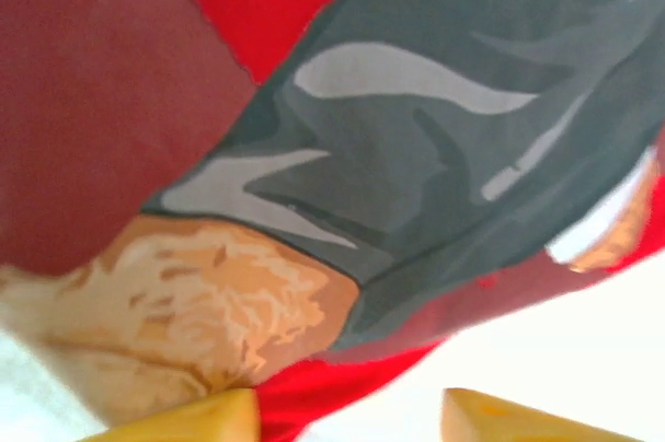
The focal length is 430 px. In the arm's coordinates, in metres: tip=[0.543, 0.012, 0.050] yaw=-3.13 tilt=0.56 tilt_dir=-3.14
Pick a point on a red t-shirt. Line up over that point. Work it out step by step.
Red t-shirt: pixel (274, 18)
Going straight down, the gripper lands at: (334, 395)
Error right in the image ≈ -0.010 m
Error up in the image ≈ 0.075 m
Image right, in the arm's axes = (cos(yaw), sin(yaw)) = (cos(-3.13), sin(-3.13)) = (-1.000, -0.012)
Image up, in the arm's axes = (-sin(yaw), cos(yaw)) = (0.012, -1.000)
Move = error right × image right + error up × image up = -0.010 × (-1.000, -0.012) + 0.075 × (0.012, -1.000) = (0.011, -0.075) m
Target = tip + move = (0.543, 0.012) + (0.011, -0.075) = (0.554, -0.063) m
Length of the move = √(0.011² + (-0.075)²) = 0.076 m
Lined up before the move (within 0.02 m)? 0.076 ≥ 0.02, so no
